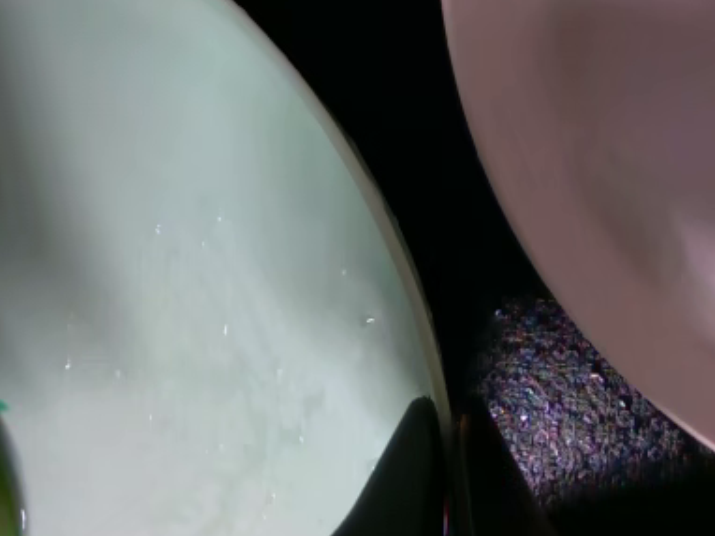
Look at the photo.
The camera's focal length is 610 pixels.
How far away is the white plate at (173, 263) from the hand's fingertips?
=> 6.3 cm
